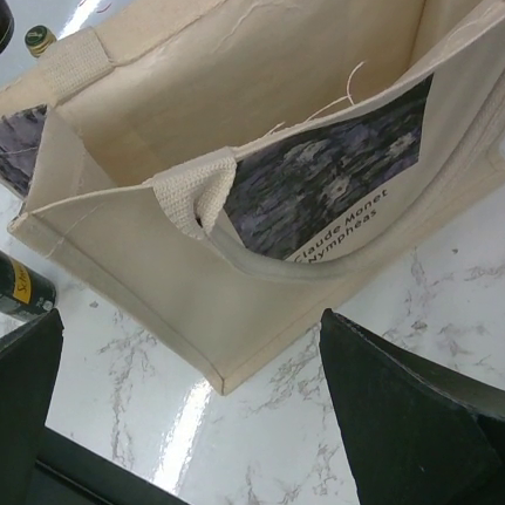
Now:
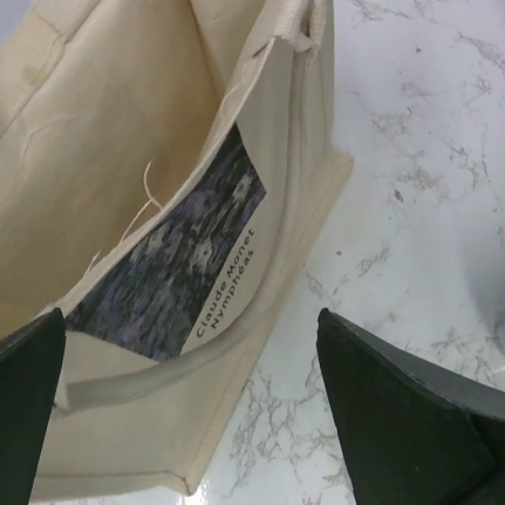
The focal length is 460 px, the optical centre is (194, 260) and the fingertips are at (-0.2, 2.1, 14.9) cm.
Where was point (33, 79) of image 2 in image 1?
out of view
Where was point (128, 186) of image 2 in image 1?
[300, 98]
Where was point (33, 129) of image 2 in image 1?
[258, 2]
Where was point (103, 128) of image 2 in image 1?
[311, 30]
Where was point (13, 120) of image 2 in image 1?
out of view
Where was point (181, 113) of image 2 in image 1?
[374, 51]
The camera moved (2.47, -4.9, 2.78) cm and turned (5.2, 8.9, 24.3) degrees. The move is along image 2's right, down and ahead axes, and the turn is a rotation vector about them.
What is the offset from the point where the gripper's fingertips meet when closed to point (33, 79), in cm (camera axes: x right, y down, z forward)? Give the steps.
Same point in image 1: out of view, so can't triangulate
Estimated depth: about 24.4 cm
Right of the camera = (x - centre x) * depth / focal length = (33 - 194) * 24.4 / 460 = -8.5 cm
Down from the camera = (y - centre y) * depth / focal length = (79 - 260) * 24.4 / 460 = -9.6 cm
Offset = (right, down, depth) - fingertips = (-8.5, -9.6, 24.4) - (-0.2, 2.1, 14.9) = (-8.3, -11.7, 9.5) cm
Would closing now pinch that exact spot? no
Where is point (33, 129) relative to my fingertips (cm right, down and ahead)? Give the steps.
Same point in image 1: (258, 2)
Lens distortion: small
With the camera's turn undone = (258, 2) rotated by (-5.2, -8.9, -24.3) degrees = (88, 63)
Shift in y = 63 - 129 = -66 px
Pixels from centre = 63 - 260 = -197 px
Depth = (focal length * move down - pixels from centre * move ahead) / shift = (460 * (-4.9) - (-197) * 2.78) / (-66) = (-2254 - (-547.66)) / (-66) = -1706.34 / (-66) = 25.9 cm
Right of the camera = (x - centre x) * depth / focal length = (33 - 194) * 25.9 / 460 = -9.1 cm
Down from the camera = (y - centre y) * depth / focal length = (129 - 260) * 25.9 / 460 = -7.4 cm
Offset = (right, down, depth) - fingertips = (-9.1, -7.4, 25.9) - (-0.2, 2.1, 14.9) = (-8.9, -9.5, 11.0) cm
Would closing now pinch that exact spot? no
